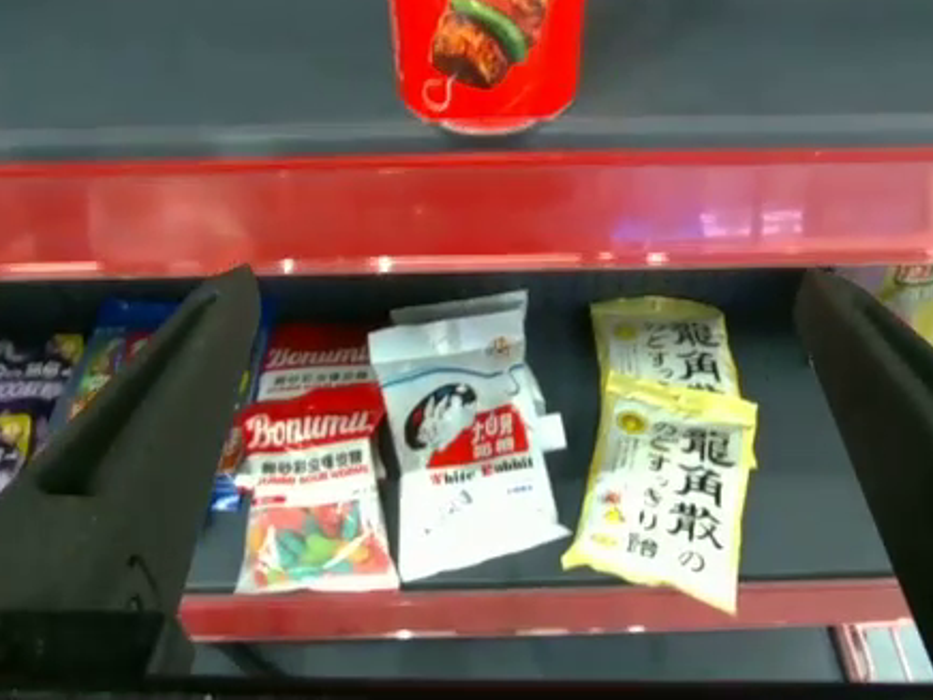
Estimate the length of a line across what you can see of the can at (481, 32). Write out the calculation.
Real size: about 5.9 cm
Edges: (394, 32), (580, 32)
Size in pixels = 580 - 394 = 186 px
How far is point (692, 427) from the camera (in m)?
0.630
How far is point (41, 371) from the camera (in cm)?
68.7
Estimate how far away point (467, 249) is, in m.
0.250
